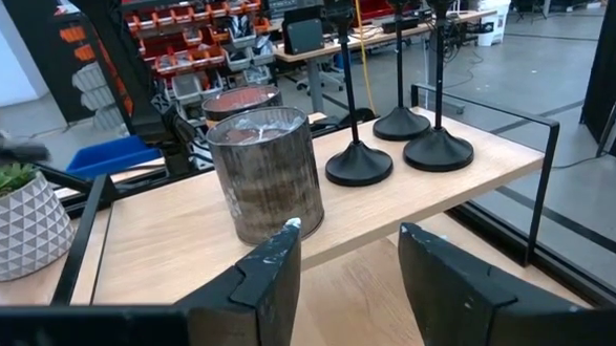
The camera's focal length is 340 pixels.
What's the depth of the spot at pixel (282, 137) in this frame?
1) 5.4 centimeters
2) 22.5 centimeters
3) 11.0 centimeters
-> 2
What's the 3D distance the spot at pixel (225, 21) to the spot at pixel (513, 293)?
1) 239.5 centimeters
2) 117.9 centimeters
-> 1
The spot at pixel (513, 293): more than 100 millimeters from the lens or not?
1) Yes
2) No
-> 2
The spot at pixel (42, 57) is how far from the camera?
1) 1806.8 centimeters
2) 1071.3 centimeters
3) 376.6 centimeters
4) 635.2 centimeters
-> 3
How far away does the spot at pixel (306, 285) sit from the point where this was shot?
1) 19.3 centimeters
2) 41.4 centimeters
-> 2
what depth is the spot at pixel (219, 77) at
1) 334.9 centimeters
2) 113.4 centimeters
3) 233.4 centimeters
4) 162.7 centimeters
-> 3
